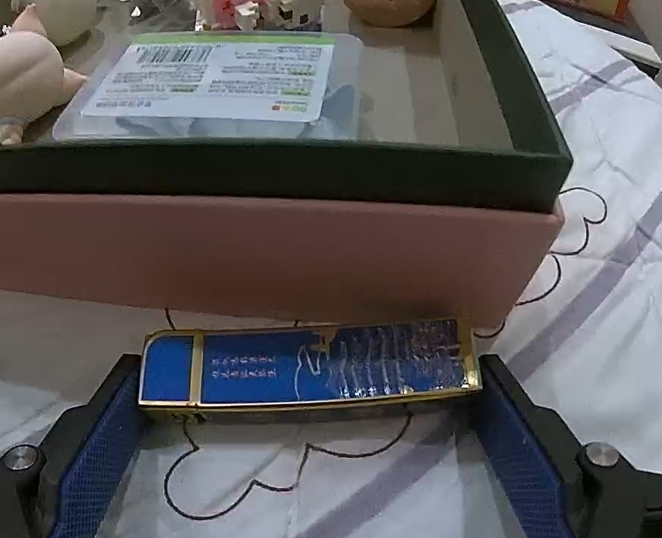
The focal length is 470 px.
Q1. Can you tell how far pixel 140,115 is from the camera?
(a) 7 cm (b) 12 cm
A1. b

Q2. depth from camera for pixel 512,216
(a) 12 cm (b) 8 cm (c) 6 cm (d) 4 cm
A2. b

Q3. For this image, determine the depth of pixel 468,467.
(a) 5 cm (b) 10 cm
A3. b

